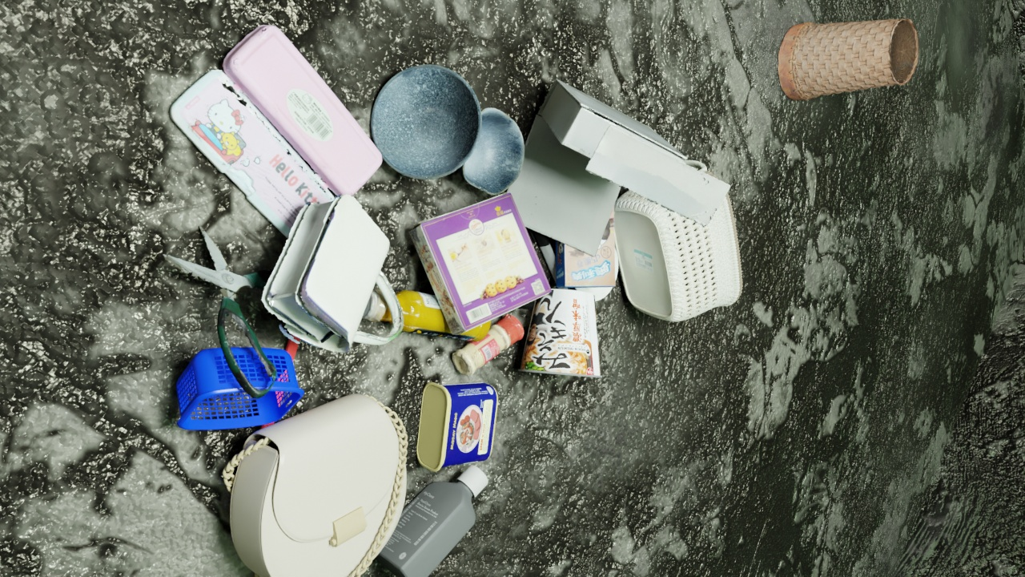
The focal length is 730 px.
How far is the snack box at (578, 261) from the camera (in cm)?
111.1
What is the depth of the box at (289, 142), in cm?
80.8
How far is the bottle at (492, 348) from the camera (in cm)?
103.9
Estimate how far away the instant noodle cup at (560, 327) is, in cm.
109.0
